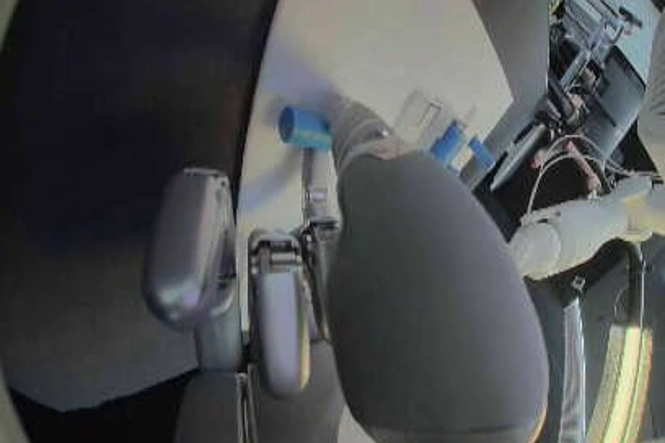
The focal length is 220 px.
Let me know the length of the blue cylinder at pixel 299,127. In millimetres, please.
It measures roughly 26 millimeters.
